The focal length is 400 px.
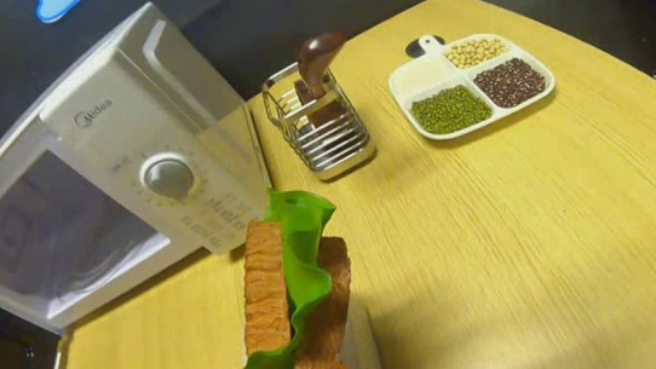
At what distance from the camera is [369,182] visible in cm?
37.1

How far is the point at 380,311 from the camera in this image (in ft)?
0.899

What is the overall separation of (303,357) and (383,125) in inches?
13.21

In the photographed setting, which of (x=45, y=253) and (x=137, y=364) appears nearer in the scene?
(x=137, y=364)

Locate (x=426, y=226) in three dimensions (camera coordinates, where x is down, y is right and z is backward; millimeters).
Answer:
(38, 81, -305)

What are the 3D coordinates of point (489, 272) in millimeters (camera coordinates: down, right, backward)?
(69, 116, -251)

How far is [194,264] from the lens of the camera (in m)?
0.419

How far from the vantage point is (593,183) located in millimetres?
245

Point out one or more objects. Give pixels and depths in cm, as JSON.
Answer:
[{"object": "open microwave", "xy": [110, 173], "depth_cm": 28.4}, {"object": "sandwich", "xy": [294, 301], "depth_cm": 11.8}]

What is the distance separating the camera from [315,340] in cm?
11.8

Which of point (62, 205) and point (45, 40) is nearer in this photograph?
point (62, 205)

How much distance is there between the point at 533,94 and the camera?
1.024 ft

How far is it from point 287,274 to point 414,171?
248mm

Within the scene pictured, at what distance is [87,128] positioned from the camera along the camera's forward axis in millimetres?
250

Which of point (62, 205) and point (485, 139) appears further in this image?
point (62, 205)

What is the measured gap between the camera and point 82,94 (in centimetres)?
23.1

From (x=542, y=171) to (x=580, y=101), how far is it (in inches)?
3.89

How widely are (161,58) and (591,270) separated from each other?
0.404 m
